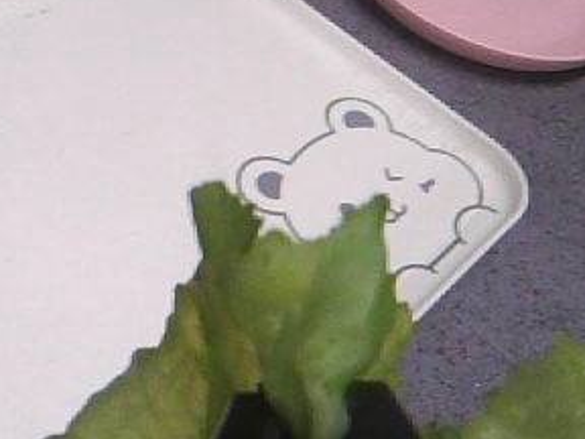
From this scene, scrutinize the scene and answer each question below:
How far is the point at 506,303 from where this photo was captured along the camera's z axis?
0.46 meters

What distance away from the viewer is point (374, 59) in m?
0.52

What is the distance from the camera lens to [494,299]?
18.05 inches

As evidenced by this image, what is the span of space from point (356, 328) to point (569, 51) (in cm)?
49.9

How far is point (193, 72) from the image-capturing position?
50.2 centimetres

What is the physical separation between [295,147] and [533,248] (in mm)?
125

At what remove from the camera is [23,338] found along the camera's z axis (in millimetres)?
385

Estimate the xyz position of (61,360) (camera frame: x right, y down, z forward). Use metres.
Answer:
(-0.087, 0.054, 0.383)

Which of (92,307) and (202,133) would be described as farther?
(202,133)

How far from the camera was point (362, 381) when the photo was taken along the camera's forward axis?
0.12 metres

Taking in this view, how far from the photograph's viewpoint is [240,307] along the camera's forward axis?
12.7cm

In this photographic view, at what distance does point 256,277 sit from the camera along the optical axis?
127 mm

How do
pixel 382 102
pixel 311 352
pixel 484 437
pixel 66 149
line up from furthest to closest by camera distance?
1. pixel 382 102
2. pixel 66 149
3. pixel 484 437
4. pixel 311 352

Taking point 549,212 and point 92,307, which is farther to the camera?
point 549,212

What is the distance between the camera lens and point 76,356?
15.18 inches

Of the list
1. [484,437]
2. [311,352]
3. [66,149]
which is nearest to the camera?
[311,352]

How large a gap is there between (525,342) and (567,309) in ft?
0.11

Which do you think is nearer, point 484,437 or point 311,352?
point 311,352

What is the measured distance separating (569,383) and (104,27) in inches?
15.70

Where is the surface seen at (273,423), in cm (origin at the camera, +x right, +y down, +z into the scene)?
(-0.2, 2.1, 10.5)

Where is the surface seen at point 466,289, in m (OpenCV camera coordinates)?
(0.079, 0.032, 0.458)

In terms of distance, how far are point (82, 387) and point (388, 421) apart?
29.0cm

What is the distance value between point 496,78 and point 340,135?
0.390 ft
